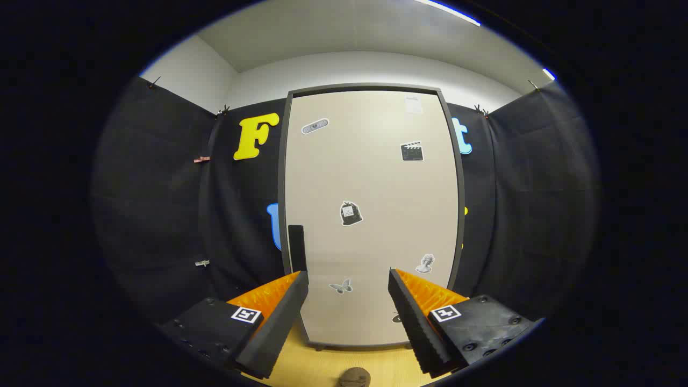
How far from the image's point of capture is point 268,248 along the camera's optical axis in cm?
79.7

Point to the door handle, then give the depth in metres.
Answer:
(296, 248), 0.343 metres

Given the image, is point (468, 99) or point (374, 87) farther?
point (468, 99)

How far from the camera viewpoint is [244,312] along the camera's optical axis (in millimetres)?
60

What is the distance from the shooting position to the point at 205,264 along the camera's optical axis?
27.50 inches

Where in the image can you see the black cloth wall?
(161, 204)

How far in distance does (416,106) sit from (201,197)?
1.10 meters

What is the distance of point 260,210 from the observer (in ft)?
2.65

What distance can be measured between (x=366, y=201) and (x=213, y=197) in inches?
36.39

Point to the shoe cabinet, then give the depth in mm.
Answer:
(371,215), 317 mm

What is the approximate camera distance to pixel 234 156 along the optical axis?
0.81 m

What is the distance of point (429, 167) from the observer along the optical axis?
298mm

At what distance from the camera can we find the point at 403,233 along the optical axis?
30.8 centimetres

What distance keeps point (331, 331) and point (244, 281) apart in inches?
27.89

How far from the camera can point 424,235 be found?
30.1 centimetres

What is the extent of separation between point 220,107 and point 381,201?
132.5 centimetres

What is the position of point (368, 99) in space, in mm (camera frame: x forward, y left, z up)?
(316, -42, 248)

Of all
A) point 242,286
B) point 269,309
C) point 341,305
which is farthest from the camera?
point 242,286

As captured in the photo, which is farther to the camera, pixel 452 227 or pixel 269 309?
pixel 452 227

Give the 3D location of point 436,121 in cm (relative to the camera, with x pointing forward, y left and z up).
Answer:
(29.4, -17.9, 18.6)

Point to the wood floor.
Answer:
(333, 365)
